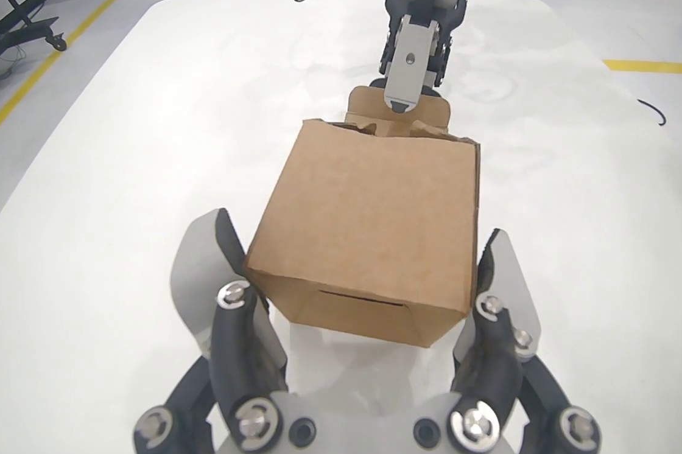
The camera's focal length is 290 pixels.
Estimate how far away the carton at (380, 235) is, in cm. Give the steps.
True span: about 7.6 cm
Edges: (261, 218), (476, 249)
Apparent span = sqrt((476 - 261)^2 + (249 - 218)^2) = 217 px
Depth = focal length * true span / apparent span = 290 * 7.6 / 217 = 10.2 cm
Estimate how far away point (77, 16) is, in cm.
186.9
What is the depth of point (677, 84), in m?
1.316
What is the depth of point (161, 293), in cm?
17.6
